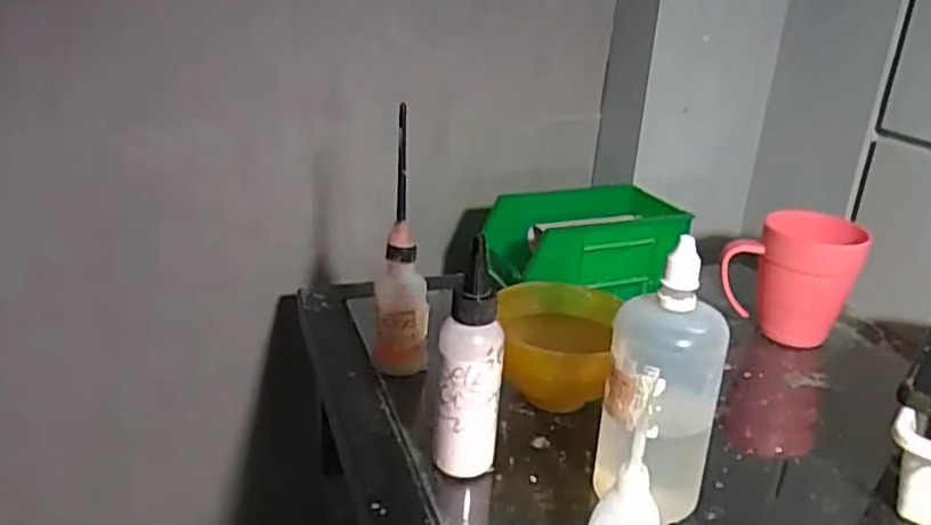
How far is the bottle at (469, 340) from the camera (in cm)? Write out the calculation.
Opposite edges: (478, 233), (466, 478)
Physical size ≈ 14.4 cm
Size in pixels = sqrt((478 - 466)^2 + (478 - 233)^2) = 245 px
Focal length ≈ 750 px
Depth = focal length * physical size / size in pixels = 750 * 14.4 / 245 = 44.1 cm
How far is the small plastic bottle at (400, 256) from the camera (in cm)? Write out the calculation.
Opposite edges: (405, 103), (399, 376)
Physical size ≈ 19.5 cm
Size in pixels = sqrt((405 - 399)^2 + (376 - 103)^2) = 273 px
Depth = focal length * physical size / size in pixels = 750 * 19.5 / 273 = 53.6 cm
